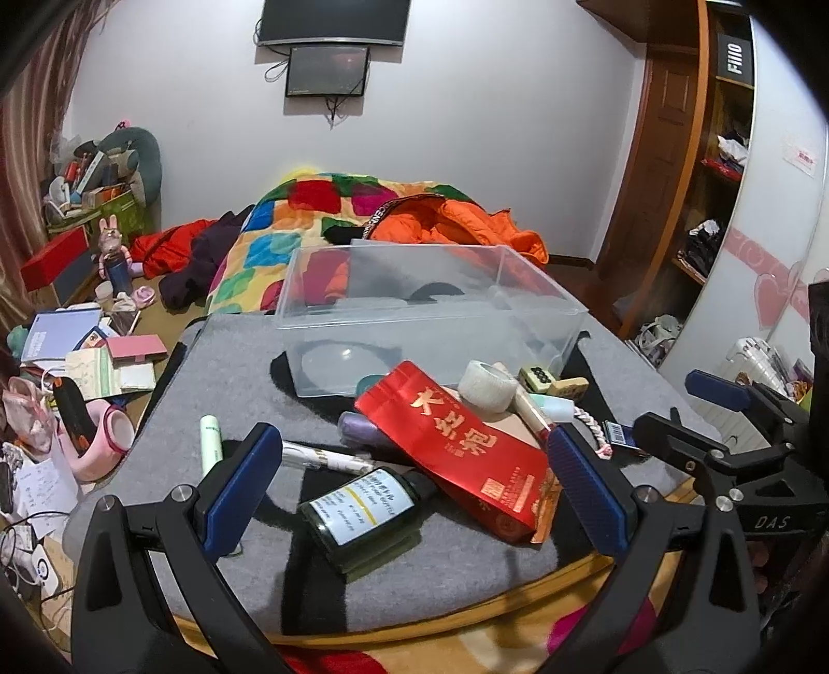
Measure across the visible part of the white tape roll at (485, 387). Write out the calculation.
Real size ≈ 4.0 cm
Opposite edges: (462, 376), (512, 400)
Size in pixels = √((512 - 462)² + (400 - 376)²) = 55 px
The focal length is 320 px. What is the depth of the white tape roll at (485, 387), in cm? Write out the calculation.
Distance from the camera = focal length · real size / size in pixels = 320 · 4.0 / 55 = 23.3 cm
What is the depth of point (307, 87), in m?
1.15
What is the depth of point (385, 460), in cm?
20.2
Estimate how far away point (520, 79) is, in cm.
136.9
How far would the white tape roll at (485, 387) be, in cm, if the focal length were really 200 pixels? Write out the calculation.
Distance from the camera = focal length · real size / size in pixels = 200 · 4.0 / 55 = 14.5 cm
